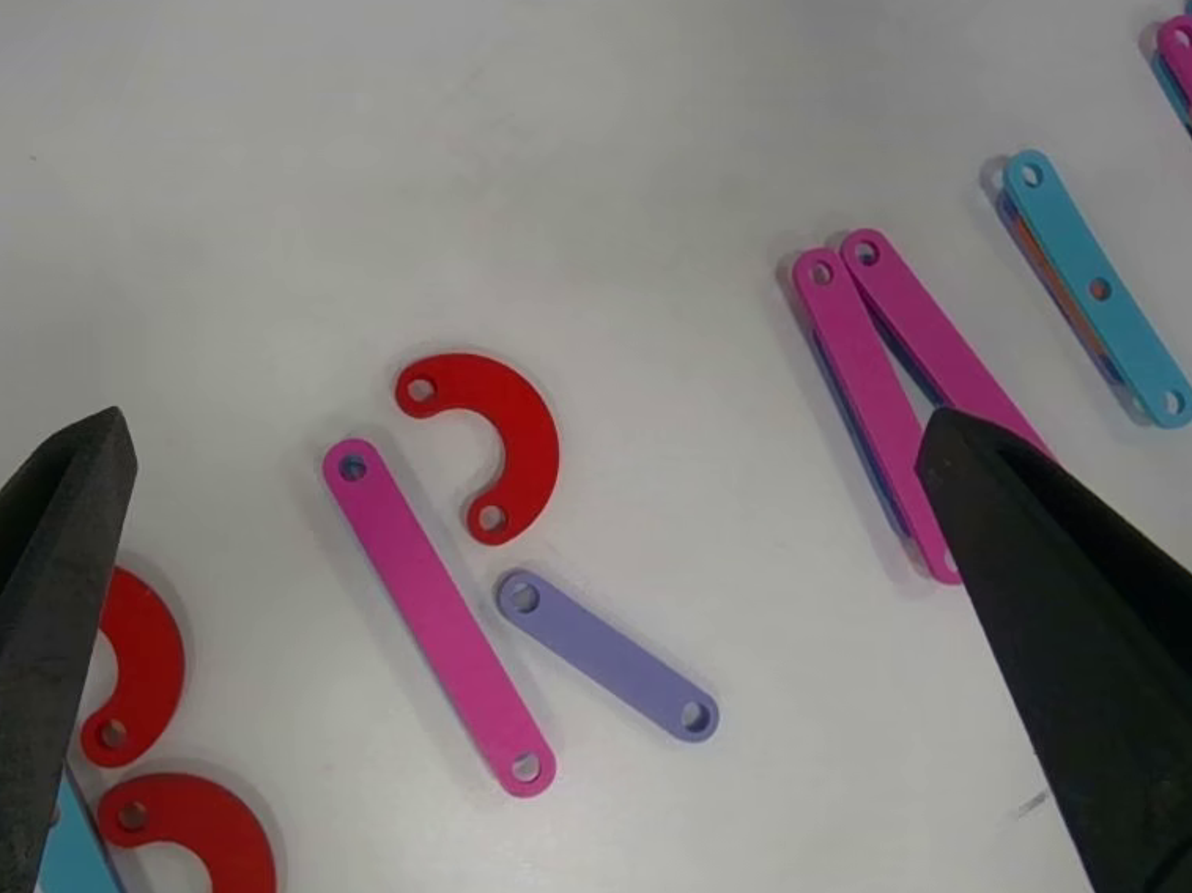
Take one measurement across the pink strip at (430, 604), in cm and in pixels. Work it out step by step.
Actual size ≈ 13.2 cm
Edge pixels: (338, 444), (539, 793)
Size in the image = √((539 - 338)² + (793 - 444)²) = 403 px
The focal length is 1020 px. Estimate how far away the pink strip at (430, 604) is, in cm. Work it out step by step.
Distance = focal length × actual size / size in the image = 1020 × 13.2 / 403 = 33.4 cm
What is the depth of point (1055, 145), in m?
0.399
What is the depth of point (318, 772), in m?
0.334
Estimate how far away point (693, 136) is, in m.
0.382
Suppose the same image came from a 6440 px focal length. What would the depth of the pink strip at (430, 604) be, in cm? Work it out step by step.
Distance = focal length × actual size / size in the image = 6440 × 13.2 / 403 = 210.9 cm
